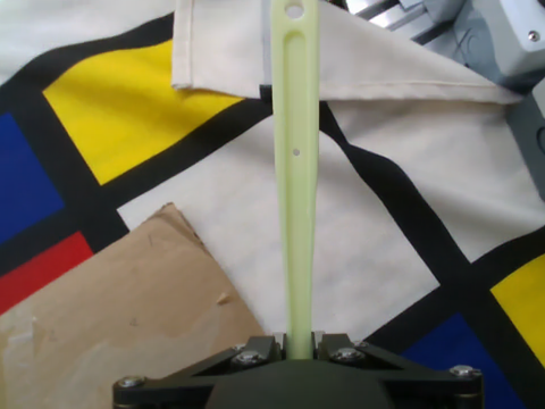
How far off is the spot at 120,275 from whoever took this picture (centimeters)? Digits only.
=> 33.2
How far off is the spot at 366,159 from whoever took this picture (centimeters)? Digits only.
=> 34.7
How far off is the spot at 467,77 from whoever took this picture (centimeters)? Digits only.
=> 34.0
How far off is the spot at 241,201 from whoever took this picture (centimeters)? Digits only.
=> 34.8
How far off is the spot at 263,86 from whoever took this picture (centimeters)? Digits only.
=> 35.0
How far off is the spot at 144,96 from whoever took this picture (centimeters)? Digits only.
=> 35.7
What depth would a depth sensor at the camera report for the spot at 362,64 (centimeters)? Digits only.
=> 34.0
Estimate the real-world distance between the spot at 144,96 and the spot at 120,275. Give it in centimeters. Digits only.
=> 12.2
